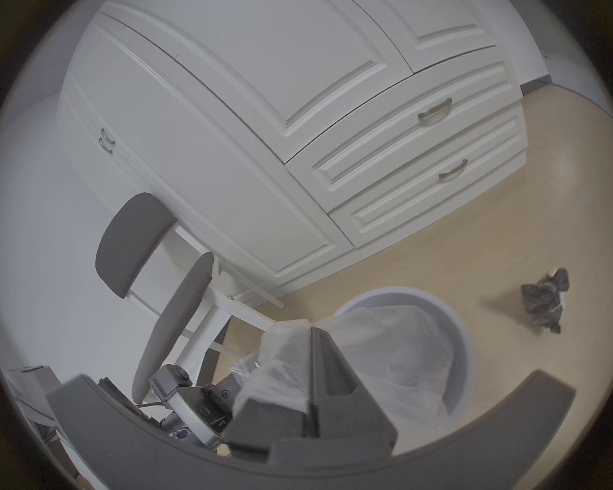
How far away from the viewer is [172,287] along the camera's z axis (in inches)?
29.00

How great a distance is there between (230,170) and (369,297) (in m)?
0.46

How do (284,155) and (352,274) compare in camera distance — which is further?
(352,274)

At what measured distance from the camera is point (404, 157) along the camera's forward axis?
1.152ft

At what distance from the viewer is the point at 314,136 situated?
349 mm

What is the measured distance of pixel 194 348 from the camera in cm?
25.1

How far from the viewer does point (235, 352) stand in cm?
67.8

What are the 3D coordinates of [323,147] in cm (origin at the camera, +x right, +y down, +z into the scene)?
(4.0, -23.4, 36.0)

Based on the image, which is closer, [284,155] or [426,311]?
[426,311]

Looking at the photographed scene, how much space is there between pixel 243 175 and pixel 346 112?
31.0 cm

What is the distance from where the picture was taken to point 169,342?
0.21 meters

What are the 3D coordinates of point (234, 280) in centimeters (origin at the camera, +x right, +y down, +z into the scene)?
(-35.1, 17.0, 75.8)

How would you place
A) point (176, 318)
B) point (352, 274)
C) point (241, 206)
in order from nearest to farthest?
point (176, 318) < point (241, 206) < point (352, 274)

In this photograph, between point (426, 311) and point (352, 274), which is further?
point (352, 274)

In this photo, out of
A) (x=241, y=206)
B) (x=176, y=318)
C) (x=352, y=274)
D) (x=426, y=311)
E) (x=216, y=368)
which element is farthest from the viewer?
(x=216, y=368)

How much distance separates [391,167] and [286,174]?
0.904 ft

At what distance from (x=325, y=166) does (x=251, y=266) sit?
48.9 cm

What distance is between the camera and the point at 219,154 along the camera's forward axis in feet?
1.26

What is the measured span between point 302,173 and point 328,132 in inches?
4.71

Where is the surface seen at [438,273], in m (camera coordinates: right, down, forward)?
(0.374, 0.080, 0.389)

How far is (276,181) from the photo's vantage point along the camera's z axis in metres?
0.43

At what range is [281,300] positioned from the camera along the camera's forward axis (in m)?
0.82

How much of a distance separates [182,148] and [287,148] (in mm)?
314
